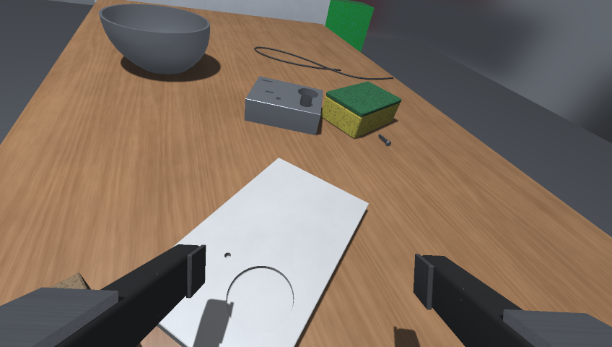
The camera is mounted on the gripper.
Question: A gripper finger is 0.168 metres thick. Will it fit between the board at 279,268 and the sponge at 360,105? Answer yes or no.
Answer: No.

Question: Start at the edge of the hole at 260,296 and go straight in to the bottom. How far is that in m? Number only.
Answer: 0.003

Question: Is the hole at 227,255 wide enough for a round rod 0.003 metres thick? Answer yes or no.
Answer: Yes.

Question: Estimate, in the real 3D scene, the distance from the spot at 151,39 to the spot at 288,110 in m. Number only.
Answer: 0.203

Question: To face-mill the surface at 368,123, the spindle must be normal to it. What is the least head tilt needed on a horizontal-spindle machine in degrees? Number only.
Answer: 0

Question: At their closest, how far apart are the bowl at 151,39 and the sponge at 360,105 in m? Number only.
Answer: 0.201

